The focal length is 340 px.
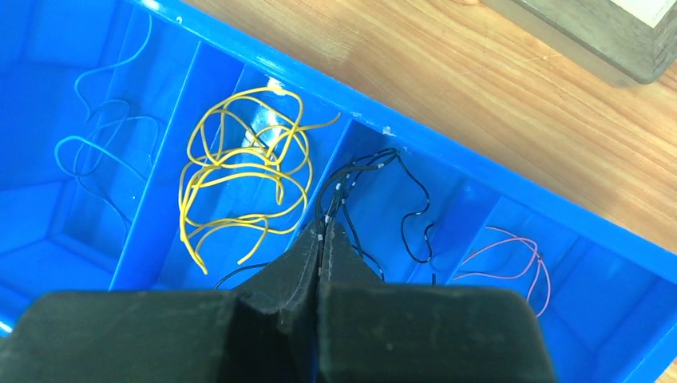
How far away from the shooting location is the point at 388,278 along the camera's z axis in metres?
0.24

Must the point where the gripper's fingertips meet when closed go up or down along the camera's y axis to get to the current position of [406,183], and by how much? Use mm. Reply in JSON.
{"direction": "up", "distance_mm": 22}

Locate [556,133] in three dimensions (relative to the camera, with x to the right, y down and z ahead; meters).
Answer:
(0.140, -0.035, 0.215)

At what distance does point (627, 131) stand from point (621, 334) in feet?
0.41

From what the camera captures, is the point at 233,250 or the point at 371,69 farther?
the point at 233,250

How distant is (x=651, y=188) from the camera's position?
215 millimetres

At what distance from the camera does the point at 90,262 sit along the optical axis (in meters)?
0.25

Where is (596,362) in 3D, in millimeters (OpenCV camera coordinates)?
(127, 84, 164)

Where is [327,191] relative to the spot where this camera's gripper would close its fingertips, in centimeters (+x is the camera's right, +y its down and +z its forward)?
(0.1, -1.7, 6.0)

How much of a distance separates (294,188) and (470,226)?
0.11 m

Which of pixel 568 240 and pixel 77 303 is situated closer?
pixel 77 303

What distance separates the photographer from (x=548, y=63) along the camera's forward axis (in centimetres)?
20.7

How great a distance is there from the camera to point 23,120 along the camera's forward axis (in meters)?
0.20

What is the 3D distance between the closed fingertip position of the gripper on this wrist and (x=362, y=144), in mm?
75

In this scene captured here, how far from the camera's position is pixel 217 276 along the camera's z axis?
254 millimetres

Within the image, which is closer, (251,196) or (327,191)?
(327,191)

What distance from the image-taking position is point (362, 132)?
0.648 feet

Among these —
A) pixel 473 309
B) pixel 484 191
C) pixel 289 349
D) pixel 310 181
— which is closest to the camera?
pixel 473 309

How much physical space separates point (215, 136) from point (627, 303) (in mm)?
249

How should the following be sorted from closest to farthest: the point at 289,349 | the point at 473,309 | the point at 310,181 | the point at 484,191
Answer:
the point at 473,309, the point at 289,349, the point at 484,191, the point at 310,181

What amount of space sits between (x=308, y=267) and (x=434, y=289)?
6.3 cm

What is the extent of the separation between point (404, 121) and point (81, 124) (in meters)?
0.23

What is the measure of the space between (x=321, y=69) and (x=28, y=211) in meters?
0.22

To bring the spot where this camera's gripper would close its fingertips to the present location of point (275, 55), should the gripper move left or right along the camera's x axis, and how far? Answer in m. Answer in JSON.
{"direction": "left", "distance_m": 0.019}

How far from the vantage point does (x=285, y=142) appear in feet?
0.74

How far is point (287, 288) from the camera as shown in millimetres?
78

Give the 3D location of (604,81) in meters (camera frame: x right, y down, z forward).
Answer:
(0.163, -0.065, 0.205)
